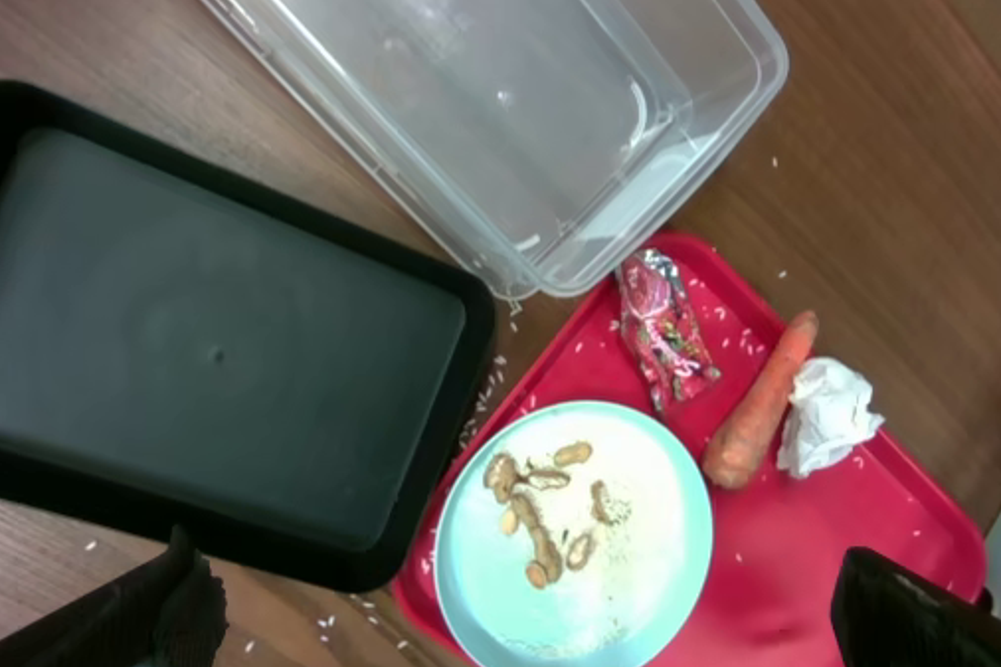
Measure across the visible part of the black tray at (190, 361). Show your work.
Real size ≈ 19.4 cm
Opposite edges: (99, 521), (245, 181)
Size in the image = √((245 − 99)² + (521 − 181)²) = 370 px
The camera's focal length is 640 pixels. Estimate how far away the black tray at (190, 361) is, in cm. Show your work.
Distance from the camera = focal length × real size / size in the image = 640 × 19.4 / 370 = 33.6 cm
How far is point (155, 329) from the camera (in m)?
0.344
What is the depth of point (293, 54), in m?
0.356
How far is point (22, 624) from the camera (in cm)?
33.5
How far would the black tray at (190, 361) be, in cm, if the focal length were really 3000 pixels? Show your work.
Distance from the camera = focal length × real size / size in the image = 3000 × 19.4 / 370 = 157.3 cm
